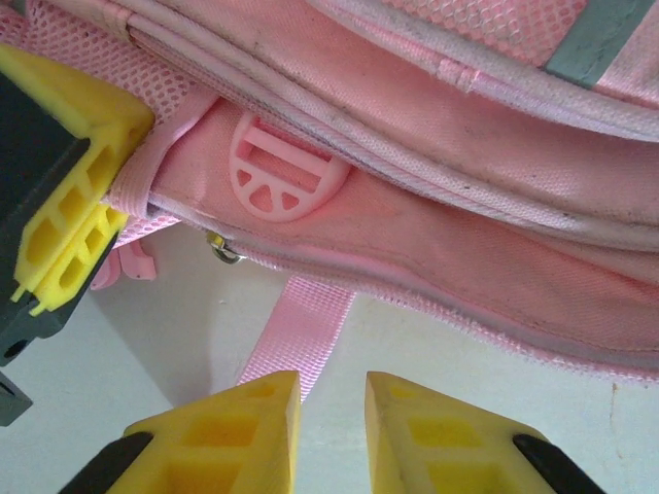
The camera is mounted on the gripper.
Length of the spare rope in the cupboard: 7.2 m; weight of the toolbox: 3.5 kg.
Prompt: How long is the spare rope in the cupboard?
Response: The spare rope in the cupboard is 7.2 m long.

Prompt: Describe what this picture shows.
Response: A close view of a worn pink bag with zips, straps and a plastic buckle against a pale surface, with yellow and black gripper fingers at the edges.

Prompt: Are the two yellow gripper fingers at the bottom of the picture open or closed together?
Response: Open, with a gap

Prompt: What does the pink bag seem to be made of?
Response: Fabric, with some mesh

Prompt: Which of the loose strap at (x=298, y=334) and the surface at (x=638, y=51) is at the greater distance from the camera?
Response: the loose strap at (x=298, y=334)

